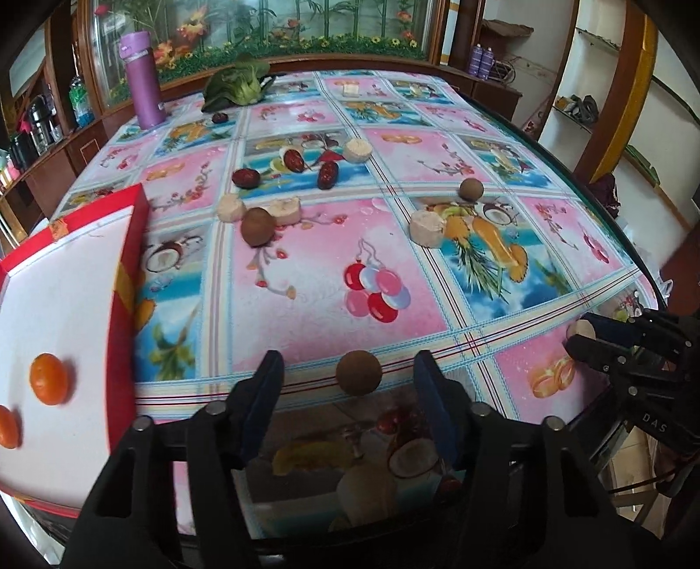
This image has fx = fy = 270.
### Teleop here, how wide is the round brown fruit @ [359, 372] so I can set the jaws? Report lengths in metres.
I'd put it at 0.021 m.

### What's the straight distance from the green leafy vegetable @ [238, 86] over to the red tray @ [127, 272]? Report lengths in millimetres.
Straight line: 380 mm.

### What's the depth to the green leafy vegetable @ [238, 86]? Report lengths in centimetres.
That's 32.8 cm.

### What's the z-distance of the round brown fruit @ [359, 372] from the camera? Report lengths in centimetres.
I'd estimate 11.5 cm.

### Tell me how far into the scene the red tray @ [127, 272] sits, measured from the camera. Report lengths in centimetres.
It's 13.7 cm away.

